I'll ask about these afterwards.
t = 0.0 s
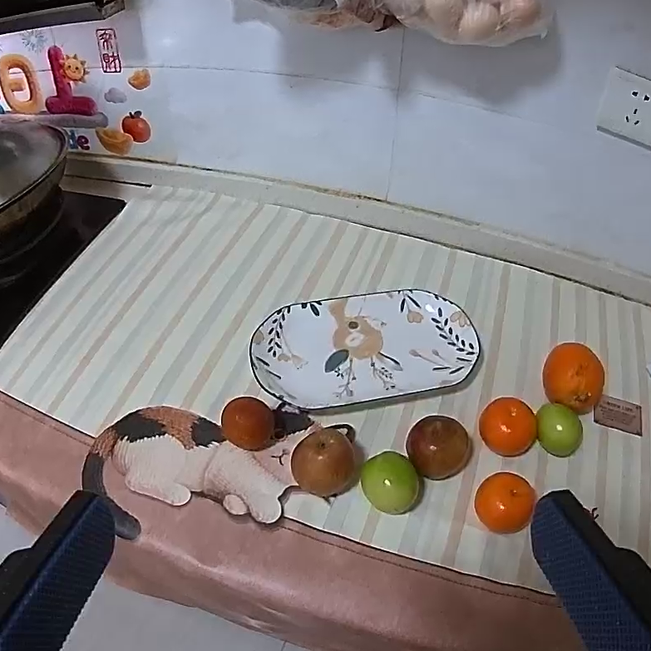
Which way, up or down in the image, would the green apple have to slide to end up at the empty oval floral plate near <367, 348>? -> up
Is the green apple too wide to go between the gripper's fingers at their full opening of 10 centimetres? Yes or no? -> no
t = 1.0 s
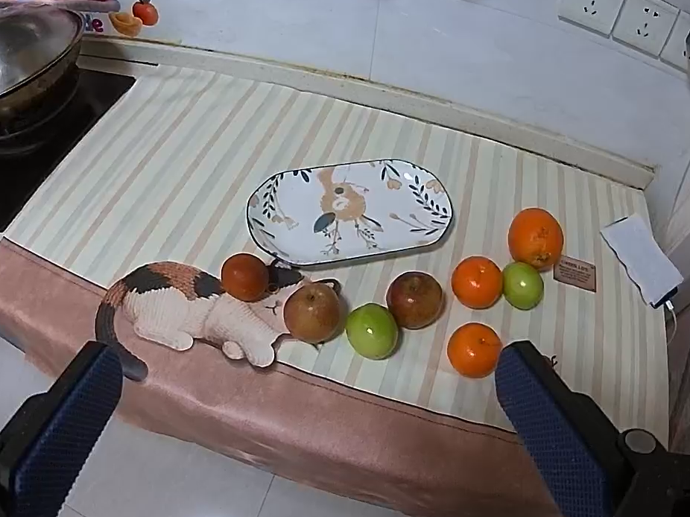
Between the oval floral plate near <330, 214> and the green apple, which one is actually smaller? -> the green apple
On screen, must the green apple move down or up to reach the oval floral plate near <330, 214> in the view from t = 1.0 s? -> up
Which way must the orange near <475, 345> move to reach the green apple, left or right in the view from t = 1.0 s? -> left
